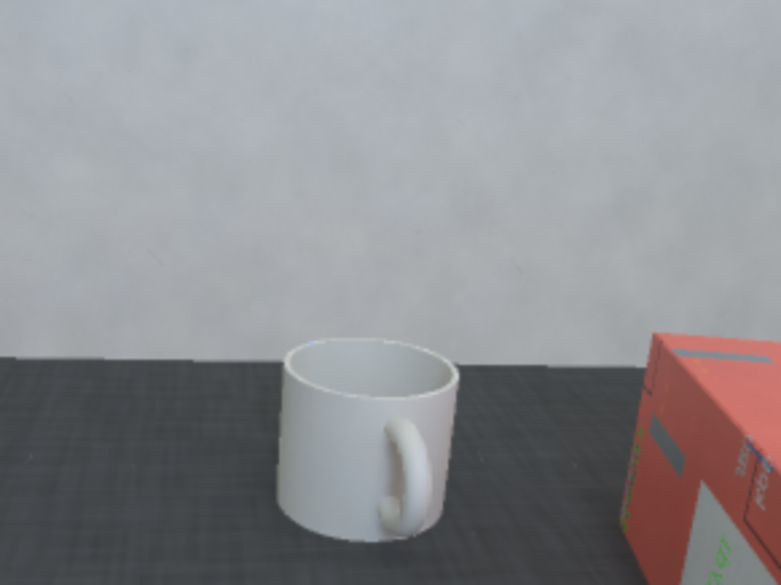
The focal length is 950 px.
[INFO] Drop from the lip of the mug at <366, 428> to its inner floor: 57 millimetres
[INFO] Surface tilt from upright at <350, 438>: 0°
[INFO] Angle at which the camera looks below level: 15°
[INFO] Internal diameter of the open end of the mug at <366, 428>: 68 millimetres
